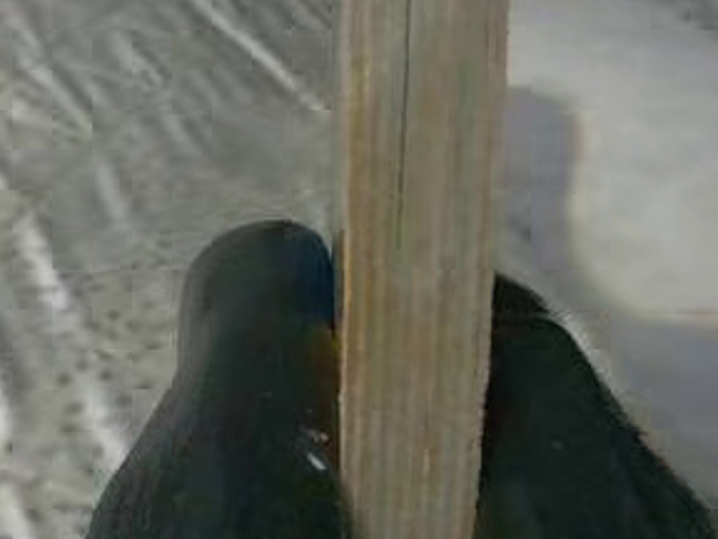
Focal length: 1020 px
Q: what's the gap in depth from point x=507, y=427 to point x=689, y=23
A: About 66.3 cm
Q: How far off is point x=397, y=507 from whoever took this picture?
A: About 6.4 cm
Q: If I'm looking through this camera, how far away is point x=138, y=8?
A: About 91.1 cm
